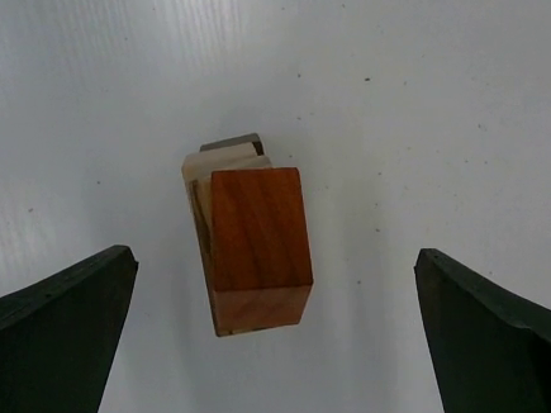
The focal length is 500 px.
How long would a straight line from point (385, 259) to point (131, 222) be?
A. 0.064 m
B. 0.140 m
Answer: B
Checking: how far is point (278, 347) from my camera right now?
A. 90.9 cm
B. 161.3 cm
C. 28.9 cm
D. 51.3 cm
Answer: C
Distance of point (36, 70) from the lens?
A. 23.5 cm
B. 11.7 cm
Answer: A
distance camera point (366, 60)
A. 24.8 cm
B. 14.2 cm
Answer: A
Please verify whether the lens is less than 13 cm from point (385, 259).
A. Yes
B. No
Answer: B
